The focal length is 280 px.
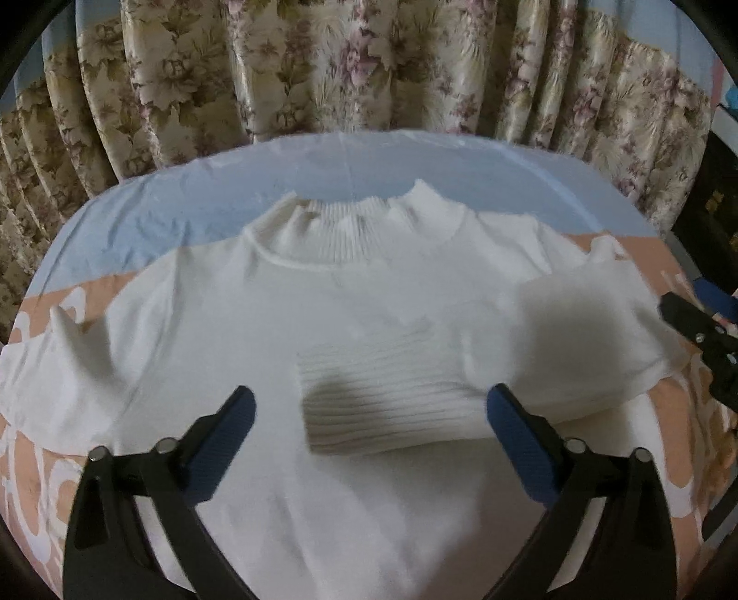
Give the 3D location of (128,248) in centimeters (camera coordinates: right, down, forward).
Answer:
(-26.4, -6.0, 22.4)

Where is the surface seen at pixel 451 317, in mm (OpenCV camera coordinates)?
(53, 10, 176)

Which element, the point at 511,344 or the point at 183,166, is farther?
the point at 183,166

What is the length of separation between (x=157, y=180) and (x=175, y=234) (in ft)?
0.557

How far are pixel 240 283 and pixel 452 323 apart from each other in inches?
5.81

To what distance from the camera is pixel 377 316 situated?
17.5 centimetres

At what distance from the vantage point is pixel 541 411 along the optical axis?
0.440ft

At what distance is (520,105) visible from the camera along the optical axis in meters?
0.432

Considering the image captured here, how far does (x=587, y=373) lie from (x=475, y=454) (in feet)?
0.317

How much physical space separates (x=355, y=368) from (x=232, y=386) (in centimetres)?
7.2

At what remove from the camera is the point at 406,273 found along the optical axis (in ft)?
0.646

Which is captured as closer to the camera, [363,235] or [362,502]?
[362,502]

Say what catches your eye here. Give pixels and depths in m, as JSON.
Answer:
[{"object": "plain white sweater", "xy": [369, 295], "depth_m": 0.185}, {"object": "bed sheet", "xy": [184, 217], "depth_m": 0.249}]

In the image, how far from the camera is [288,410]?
0.453 feet

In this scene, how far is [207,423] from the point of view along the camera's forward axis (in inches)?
2.97

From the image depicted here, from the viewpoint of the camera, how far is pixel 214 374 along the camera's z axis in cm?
14.7

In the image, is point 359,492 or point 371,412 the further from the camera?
point 371,412

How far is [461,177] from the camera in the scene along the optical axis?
0.295 meters
